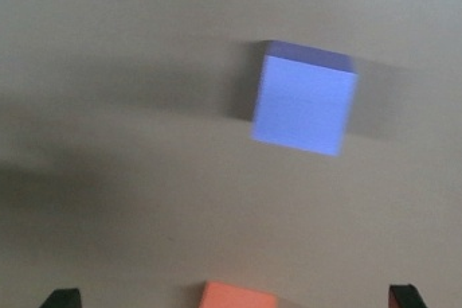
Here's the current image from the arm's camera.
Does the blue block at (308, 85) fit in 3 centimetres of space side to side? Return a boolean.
False
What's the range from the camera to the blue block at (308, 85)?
33.7 centimetres
